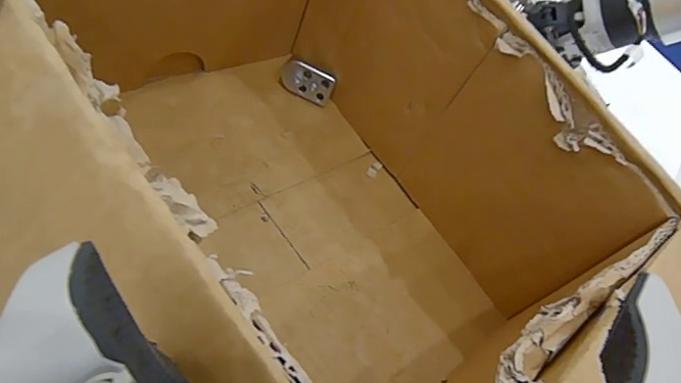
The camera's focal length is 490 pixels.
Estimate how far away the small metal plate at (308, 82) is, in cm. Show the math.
Physical span ≈ 4.6 cm
Edge pixels: (281, 69), (331, 93)
Span in the image = √((331 − 281)² + (93 − 69)²) = 55 px
Depth = focal length × physical span / span in the image = 490 × 4.6 / 55 = 41.0 cm
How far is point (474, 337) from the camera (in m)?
0.365
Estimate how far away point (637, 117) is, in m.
0.637
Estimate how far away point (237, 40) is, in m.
0.374
